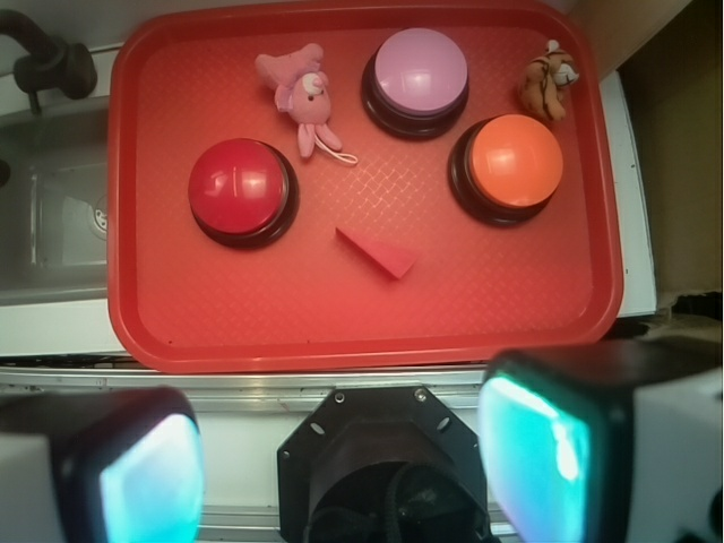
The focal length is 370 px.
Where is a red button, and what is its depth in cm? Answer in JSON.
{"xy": [239, 188], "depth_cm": 27.1}
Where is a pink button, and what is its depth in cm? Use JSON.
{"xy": [420, 74], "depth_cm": 27.6}
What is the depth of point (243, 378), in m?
0.296
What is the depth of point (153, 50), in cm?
30.7
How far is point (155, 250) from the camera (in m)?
0.300
